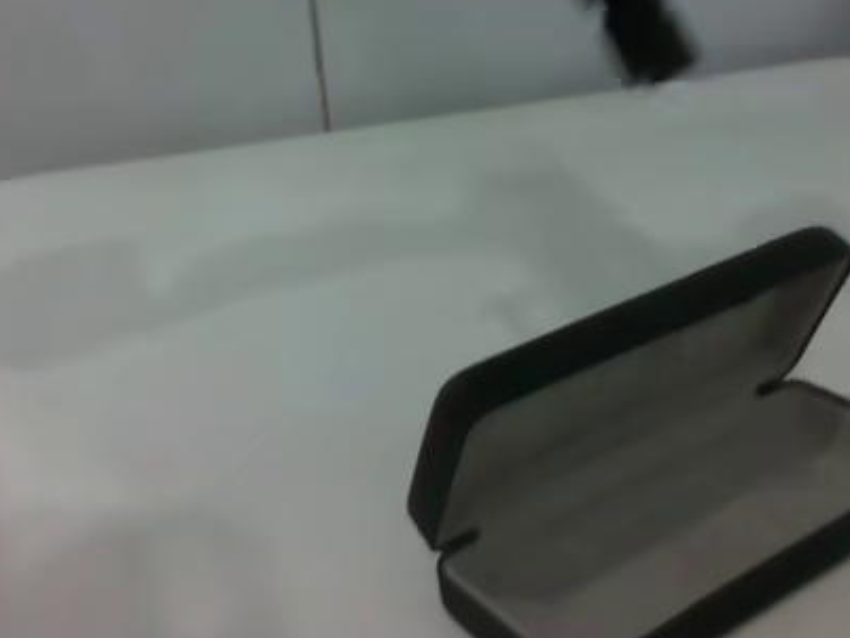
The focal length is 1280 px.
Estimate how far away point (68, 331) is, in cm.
58.1
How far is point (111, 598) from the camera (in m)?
0.407
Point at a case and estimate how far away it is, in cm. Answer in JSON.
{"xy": [632, 477], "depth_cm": 44.3}
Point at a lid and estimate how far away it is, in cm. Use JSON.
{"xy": [717, 338], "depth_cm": 42.0}
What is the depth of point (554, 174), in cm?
74.1
